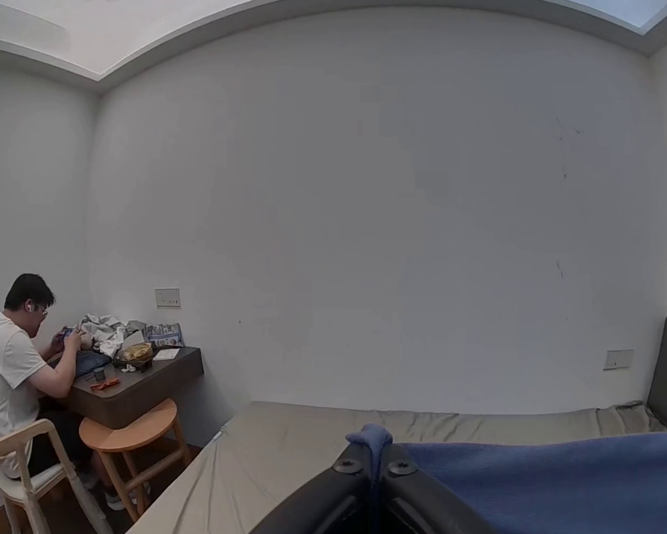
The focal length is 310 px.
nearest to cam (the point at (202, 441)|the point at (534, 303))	The point at (534, 303)
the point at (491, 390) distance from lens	107.0 centimeters
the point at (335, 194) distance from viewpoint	118.6 centimeters
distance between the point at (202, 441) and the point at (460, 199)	180.0 centimeters
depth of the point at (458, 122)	105.1 centimeters
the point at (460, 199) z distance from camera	107.0 centimeters
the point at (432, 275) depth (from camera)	111.1 centimeters
